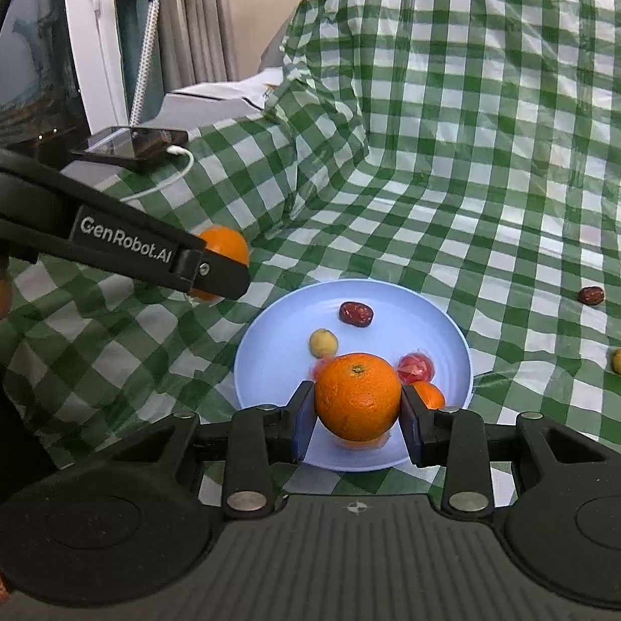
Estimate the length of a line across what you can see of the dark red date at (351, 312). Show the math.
Real size ≈ 3.3 cm
Opposite edges: (339, 309), (373, 318)
Size in pixels = √((373 - 339)² + (318 - 309)²) = 35 px
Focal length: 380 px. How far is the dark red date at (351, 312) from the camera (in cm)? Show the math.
Distance = focal length · real size / size in pixels = 380 · 3.3 / 35 = 35.8 cm
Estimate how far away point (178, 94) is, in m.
0.438
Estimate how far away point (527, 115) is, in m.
0.477
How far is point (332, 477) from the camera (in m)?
0.253
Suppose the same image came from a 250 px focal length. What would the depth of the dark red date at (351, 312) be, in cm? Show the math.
Distance = focal length · real size / size in pixels = 250 · 3.3 / 35 = 23.6 cm
